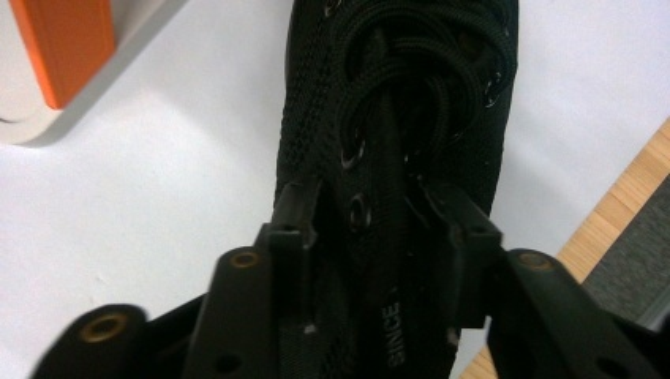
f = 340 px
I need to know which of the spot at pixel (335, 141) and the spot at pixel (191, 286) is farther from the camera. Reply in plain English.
The spot at pixel (191, 286) is the more distant one.

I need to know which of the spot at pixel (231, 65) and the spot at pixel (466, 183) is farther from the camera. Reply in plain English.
The spot at pixel (231, 65) is the more distant one.

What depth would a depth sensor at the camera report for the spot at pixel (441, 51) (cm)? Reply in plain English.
8.9 centimeters or so.

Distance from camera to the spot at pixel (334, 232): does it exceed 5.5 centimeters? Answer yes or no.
yes

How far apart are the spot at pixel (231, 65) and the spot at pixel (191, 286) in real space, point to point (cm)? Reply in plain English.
The distance is about 11.0 centimeters.

